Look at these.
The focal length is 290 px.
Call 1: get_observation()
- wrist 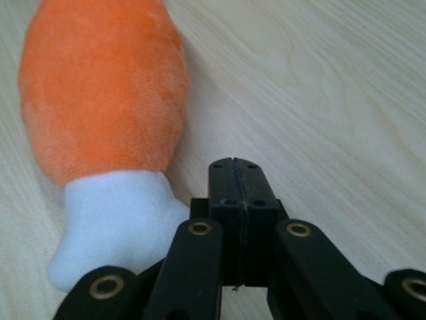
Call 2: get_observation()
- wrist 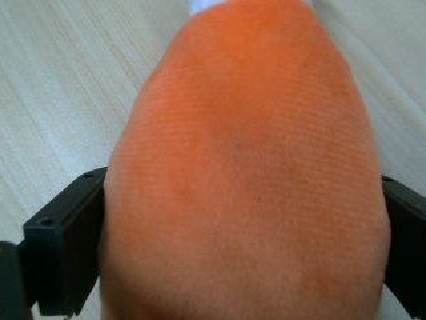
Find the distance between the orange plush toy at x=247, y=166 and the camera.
~6.4 cm

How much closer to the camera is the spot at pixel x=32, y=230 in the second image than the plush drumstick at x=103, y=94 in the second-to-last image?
4.9 cm

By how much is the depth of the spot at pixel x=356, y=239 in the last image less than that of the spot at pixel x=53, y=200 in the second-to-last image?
6.6 cm

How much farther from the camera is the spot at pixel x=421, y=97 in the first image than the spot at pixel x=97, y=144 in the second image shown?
4.3 cm

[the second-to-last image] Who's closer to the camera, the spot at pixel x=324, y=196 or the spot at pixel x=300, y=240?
the spot at pixel x=300, y=240

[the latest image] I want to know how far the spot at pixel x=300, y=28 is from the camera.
~7.4 cm

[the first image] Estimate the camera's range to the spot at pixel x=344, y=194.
~13.2 cm

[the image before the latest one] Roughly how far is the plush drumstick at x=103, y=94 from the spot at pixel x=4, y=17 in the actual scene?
~15.0 cm

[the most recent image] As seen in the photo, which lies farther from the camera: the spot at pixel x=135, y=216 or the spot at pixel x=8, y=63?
the spot at pixel x=8, y=63

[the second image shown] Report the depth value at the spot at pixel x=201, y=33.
~7.3 cm

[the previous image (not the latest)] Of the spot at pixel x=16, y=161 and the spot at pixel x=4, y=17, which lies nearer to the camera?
the spot at pixel x=16, y=161

